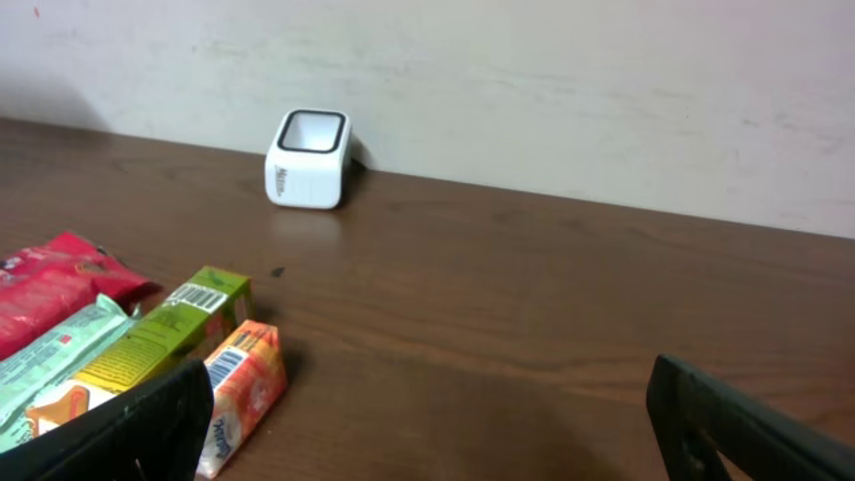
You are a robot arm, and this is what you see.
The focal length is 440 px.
If a tool sits on the left side of the white scanner in the camera's view and pushes it sideways, will the white scanner move away from the gripper?
Answer: no
Which half of the photo should I crop off to remove the part of the orange carton seen at [245, 365], right or left?
Answer: left
